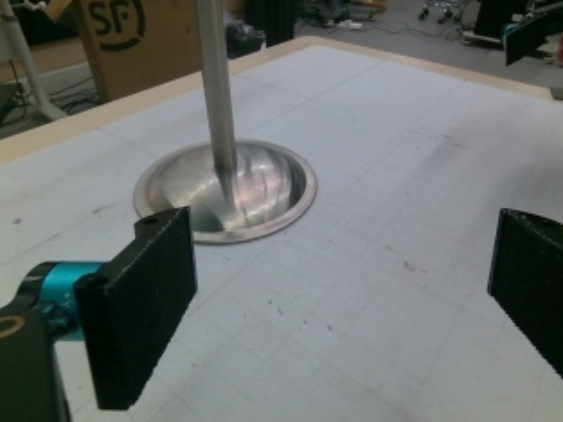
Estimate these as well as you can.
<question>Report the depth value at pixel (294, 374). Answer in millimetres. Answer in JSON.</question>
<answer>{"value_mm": 199}</answer>
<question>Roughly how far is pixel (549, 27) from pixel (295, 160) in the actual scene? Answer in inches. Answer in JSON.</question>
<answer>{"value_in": 8.7}</answer>
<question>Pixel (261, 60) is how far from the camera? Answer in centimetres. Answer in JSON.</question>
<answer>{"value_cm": 64.2}</answer>
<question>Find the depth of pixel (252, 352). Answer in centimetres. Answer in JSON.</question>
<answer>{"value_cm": 20.9}</answer>
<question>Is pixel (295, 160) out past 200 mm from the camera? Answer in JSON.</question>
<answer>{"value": true}</answer>
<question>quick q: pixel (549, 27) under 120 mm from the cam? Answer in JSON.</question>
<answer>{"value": false}</answer>
